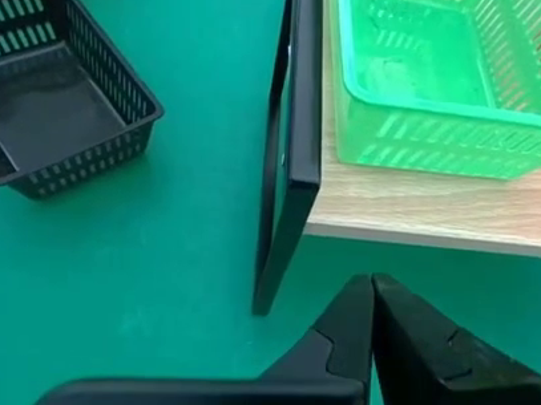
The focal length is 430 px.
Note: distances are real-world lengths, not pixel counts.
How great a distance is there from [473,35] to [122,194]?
10.22 inches

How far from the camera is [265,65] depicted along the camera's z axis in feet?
1.351

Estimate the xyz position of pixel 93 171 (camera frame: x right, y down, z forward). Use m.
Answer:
(-0.123, -0.021, 0.324)

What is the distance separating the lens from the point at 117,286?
298 mm

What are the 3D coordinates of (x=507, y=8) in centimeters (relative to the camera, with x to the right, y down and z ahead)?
(12.7, -10.5, 21.9)

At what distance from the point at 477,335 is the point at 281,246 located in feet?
0.688

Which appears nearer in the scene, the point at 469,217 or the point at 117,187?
the point at 469,217

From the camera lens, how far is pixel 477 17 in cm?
24.3

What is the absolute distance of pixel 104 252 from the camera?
30.8cm

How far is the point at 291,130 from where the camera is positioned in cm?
15.2

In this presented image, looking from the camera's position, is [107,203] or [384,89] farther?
[107,203]

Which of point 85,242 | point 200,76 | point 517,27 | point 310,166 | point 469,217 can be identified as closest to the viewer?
point 310,166

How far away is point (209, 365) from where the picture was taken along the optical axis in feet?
0.913

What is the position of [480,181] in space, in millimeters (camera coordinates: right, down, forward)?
(99, -10, 192)

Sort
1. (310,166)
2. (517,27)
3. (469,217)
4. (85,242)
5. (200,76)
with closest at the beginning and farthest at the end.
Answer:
(310,166) < (469,217) < (517,27) < (85,242) < (200,76)

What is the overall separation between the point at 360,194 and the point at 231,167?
0.186 metres

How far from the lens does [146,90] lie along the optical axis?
1.015 ft

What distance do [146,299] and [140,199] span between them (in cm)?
7.6

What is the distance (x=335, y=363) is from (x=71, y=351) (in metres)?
0.261

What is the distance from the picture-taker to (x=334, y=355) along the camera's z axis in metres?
0.062

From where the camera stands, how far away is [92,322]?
0.936 ft

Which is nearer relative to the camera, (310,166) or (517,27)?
(310,166)
